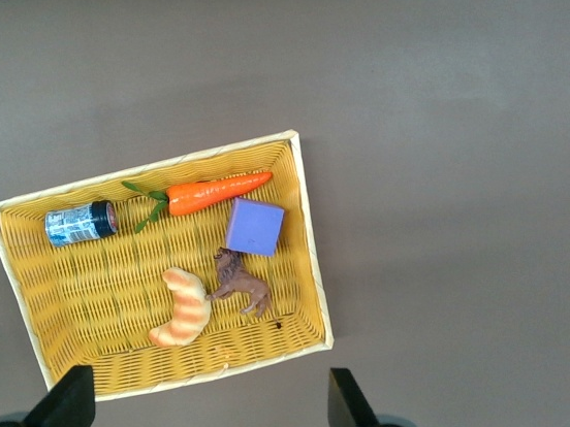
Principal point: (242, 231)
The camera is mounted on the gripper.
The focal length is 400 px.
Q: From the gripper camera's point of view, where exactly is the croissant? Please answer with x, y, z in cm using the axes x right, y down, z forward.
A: (-6.8, 10.4, 54.6)
